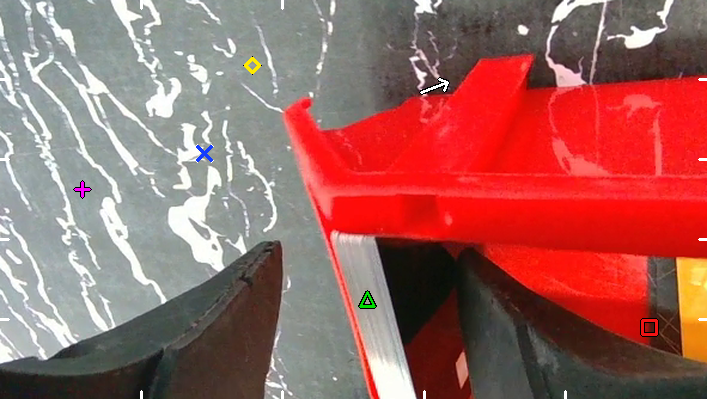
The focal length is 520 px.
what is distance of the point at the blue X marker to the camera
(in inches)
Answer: 8.2 inches
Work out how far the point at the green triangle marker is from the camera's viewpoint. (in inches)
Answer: 4.5 inches
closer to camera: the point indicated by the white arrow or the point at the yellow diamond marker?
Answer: The point indicated by the white arrow
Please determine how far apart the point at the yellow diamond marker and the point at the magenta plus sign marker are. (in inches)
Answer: 5.2 inches
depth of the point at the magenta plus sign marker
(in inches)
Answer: 10.1 inches
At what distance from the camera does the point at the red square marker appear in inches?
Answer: 6.3 inches
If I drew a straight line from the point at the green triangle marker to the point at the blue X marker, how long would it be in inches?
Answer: 4.7 inches
